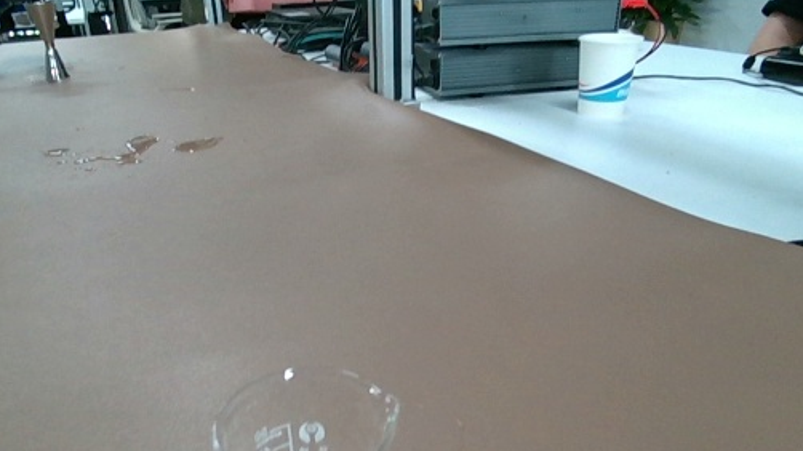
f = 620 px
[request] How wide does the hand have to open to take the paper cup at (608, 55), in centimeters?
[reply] 5.7 cm
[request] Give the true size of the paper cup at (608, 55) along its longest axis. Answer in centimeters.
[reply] 8.9 cm
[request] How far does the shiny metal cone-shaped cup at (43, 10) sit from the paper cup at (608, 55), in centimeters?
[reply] 81.4 cm
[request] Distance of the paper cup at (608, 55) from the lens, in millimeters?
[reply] 676 mm
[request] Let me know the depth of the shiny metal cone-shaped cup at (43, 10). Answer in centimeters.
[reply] 93.3 cm
